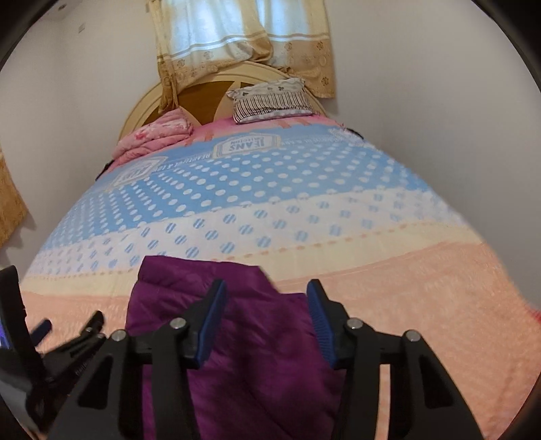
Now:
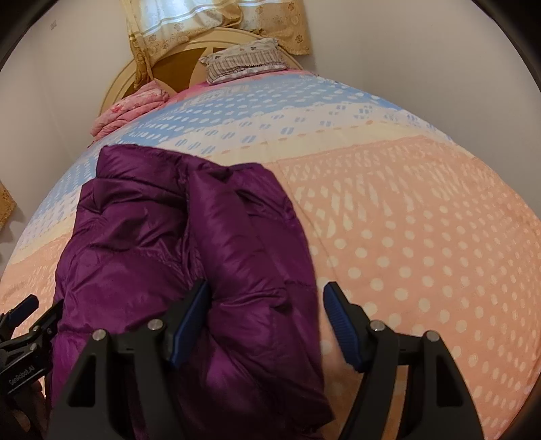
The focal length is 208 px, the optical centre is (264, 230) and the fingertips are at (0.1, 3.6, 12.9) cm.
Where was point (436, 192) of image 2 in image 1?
[442, 310]
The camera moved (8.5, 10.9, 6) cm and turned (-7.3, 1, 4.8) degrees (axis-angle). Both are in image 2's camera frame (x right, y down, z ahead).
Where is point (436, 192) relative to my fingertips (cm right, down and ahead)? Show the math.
Same point in image 1: (442, 310)
Lens distortion: too large to triangulate
Depth by eye ≈ 16.2 cm
Right of the camera ≈ 18.3 cm
Down from the camera ≈ -4.0 cm
Offset = (right, down, depth) − fingertips = (18.3, -4.0, 16.2) − (0.1, 3.6, 12.9) = (18.2, -7.6, 3.3) cm
Between the fingers? no
